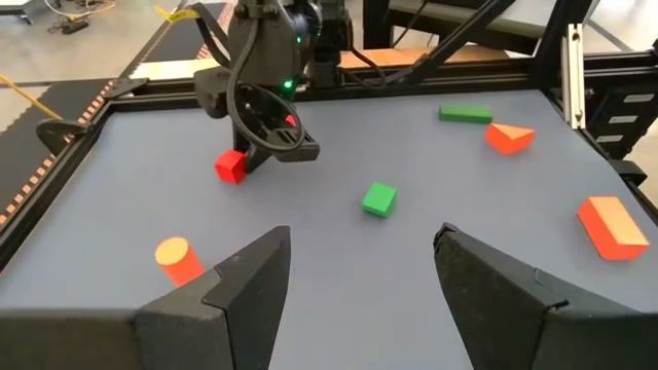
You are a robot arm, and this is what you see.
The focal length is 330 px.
closest to cam between the red brick at (614, 226) and the red wedge?
=> The red brick.
For my lab report, what is the width of the red wedge?
=> 4.0 centimetres.
Give the 3D distance separating the green brick at (465, 114) and the upright pink-red cylinder at (177, 260).
=> 43.4 centimetres.
Quick check: width of the green cube?
=> 3.4 centimetres.
Work out how far the upright pink-red cylinder is from the camera's viewpoint.
=> 29.6 centimetres.
How far back from the lens is the green brick at (465, 114)?
=> 50.1 centimetres.
